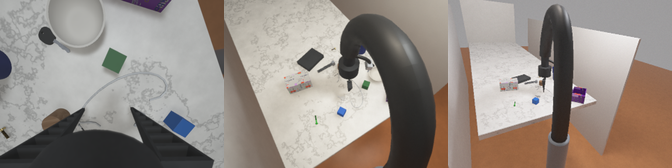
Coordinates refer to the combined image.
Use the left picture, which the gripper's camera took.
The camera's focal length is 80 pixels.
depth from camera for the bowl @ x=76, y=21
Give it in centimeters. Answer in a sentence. Seen from the camera, the bowl @ x=76, y=21 lies at a depth of 14 centimeters.
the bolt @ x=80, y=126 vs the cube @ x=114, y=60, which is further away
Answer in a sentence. Between the bolt @ x=80, y=126 and the cube @ x=114, y=60, the greater distance from the camera belongs to the bolt.
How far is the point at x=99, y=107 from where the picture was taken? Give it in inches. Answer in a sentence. The distance between the lens and the point at x=99, y=107 is 7 inches.
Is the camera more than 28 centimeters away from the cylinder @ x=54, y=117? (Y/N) N
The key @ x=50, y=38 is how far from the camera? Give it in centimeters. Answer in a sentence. The key @ x=50, y=38 has a depth from the camera of 14 centimeters.
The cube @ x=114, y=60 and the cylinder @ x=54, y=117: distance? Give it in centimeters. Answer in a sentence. The vector from the cube @ x=114, y=60 to the cylinder @ x=54, y=117 has a length of 14 centimeters.
